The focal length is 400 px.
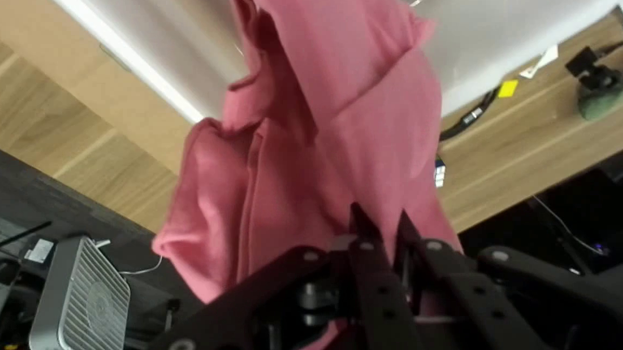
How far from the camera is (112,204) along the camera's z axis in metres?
0.750

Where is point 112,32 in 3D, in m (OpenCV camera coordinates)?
(-0.097, -0.070, 0.193)

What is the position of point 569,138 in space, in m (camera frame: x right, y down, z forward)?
(0.565, -0.081, 0.877)

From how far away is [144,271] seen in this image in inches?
84.15

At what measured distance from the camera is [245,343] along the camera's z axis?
8.7 cm

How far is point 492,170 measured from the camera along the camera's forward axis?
0.903 m

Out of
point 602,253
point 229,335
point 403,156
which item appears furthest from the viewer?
point 602,253

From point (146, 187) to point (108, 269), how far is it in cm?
152.0

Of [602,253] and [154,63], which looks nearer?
[154,63]

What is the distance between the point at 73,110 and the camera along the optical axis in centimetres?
60.0

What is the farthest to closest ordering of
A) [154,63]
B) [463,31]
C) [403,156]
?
[463,31], [154,63], [403,156]

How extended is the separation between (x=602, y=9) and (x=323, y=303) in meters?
0.246

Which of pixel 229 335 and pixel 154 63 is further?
pixel 154 63

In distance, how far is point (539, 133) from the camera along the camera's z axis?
2.777 feet

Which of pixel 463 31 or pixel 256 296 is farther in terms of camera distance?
pixel 463 31

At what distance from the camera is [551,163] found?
0.931 m

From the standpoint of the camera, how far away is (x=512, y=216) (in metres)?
2.174

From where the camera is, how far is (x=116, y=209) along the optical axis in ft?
2.498

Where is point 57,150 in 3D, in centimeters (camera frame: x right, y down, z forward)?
(-41.6, -4.0, 64.3)

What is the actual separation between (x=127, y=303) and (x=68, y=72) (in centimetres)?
211.8

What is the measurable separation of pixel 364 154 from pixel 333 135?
1.3 centimetres

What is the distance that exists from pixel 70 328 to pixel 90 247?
0.405 metres

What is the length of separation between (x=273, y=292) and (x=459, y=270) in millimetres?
52
